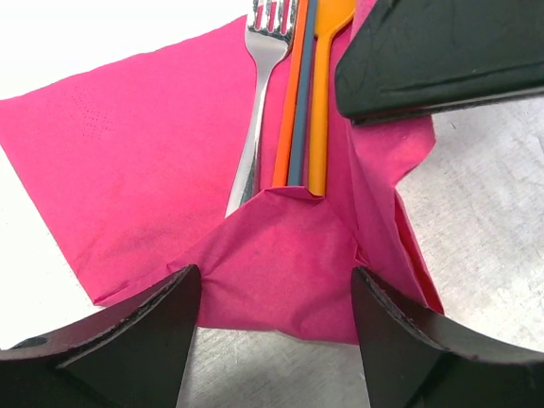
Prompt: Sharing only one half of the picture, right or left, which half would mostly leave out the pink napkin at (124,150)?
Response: Right

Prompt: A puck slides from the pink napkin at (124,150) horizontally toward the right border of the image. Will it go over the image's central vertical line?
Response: Yes

